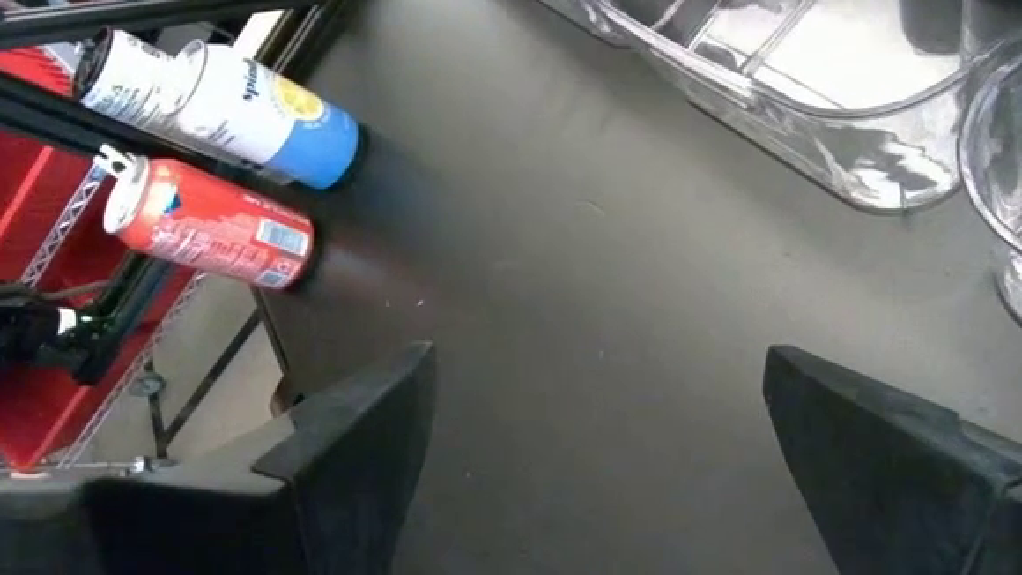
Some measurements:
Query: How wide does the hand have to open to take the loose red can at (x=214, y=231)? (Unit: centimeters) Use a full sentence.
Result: Side to side, the width of the loose red can at (x=214, y=231) is about 6.4 cm.
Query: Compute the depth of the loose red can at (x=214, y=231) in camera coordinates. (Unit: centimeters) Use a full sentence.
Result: From the lens, the loose red can at (x=214, y=231) is about 38.3 cm away.
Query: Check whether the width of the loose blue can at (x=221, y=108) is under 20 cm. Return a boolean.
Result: true
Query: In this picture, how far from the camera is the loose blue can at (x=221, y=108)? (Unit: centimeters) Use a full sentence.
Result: From the lens, the loose blue can at (x=221, y=108) is about 36.9 cm away.
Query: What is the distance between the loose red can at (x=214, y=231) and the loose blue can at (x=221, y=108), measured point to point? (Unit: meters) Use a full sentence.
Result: The vector from the loose red can at (x=214, y=231) to the loose blue can at (x=221, y=108) has a length of 0.082 m.
